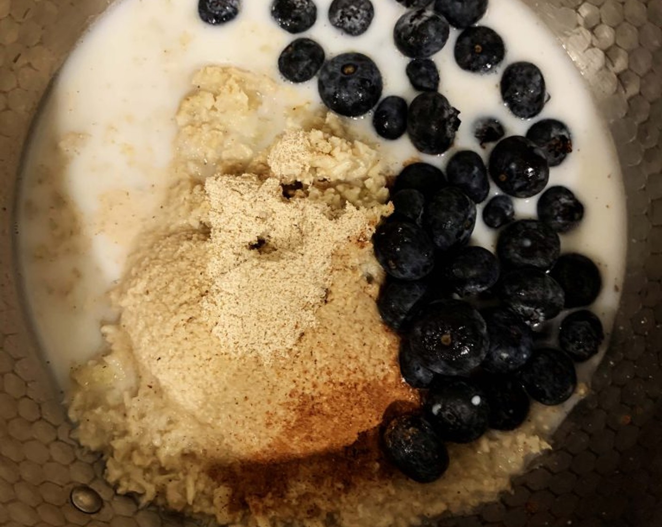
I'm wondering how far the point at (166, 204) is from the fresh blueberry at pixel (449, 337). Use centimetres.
About 7.6 cm
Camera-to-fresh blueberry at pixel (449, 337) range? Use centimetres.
About 19.3 cm
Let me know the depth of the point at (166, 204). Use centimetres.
About 21.5 cm
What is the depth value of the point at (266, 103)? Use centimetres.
About 21.7 cm
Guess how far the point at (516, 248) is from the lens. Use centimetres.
About 21.0 cm
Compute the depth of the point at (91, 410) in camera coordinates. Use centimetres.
About 21.3 cm
